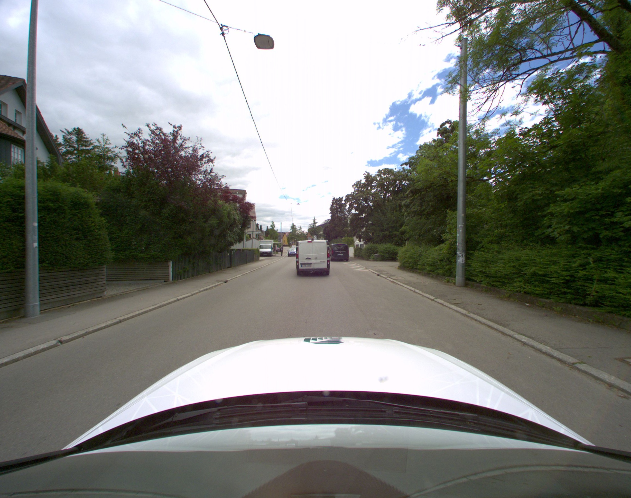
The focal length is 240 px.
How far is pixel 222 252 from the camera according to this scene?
1805 centimetres

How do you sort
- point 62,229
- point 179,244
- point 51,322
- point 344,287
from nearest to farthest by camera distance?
point 51,322 < point 62,229 < point 344,287 < point 179,244

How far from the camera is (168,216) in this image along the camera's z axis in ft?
32.2

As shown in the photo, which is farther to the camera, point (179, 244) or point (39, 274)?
point (179, 244)

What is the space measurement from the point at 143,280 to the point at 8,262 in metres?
5.50

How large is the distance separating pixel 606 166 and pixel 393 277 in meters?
7.87

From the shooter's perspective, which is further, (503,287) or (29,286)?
(503,287)

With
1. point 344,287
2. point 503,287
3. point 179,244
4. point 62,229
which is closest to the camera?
point 62,229

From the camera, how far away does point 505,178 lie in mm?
7892

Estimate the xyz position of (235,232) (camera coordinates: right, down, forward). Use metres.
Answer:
(-6.05, -1.04, 16.85)

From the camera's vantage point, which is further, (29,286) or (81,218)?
(81,218)

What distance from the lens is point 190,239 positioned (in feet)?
37.5

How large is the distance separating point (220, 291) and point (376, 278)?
24.0ft

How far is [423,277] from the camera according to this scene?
11.2m

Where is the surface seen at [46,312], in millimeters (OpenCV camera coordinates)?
(-6240, 1468, 5380)

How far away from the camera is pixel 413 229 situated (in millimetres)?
14769

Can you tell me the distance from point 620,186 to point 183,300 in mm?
11035

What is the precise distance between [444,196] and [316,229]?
1675 inches

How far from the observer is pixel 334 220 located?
6045 centimetres

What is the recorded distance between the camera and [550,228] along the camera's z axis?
5.51 meters

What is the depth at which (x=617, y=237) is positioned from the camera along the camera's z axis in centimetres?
457

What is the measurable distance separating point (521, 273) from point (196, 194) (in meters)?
12.9

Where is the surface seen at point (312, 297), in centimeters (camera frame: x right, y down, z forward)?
(-22, 150, 726)
